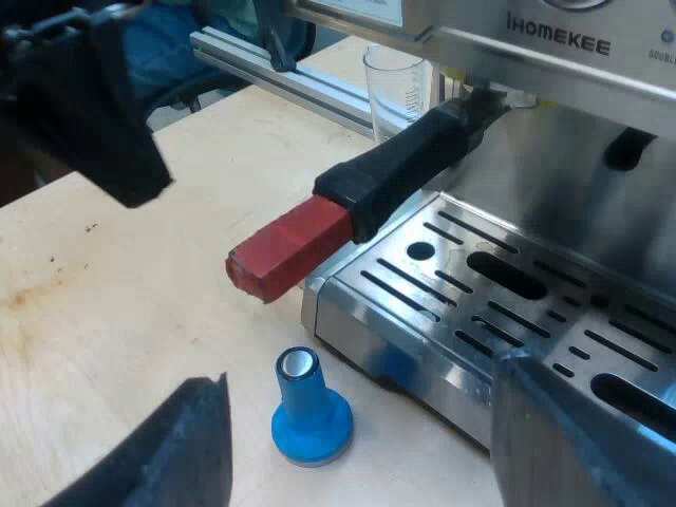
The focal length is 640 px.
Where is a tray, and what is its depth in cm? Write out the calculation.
Position in the image: (507, 285)
Edges: (347, 264), (615, 391)
Size in the image = √((615 − 347)² + (391 − 264)²) = 297 px
Actual size ≈ 17.6 cm
Distance from the camera = focal length × actual size / size in the image = 640 × 17.6 / 297 = 37.9 cm
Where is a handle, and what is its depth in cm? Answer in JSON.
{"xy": [406, 165], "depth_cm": 30.1}
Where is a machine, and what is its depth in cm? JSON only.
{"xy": [561, 47], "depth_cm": 21.9}
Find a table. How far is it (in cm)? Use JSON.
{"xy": [137, 317], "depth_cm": 49.1}
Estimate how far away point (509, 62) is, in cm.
23.6
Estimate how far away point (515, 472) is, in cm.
10.7
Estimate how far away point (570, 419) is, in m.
0.089
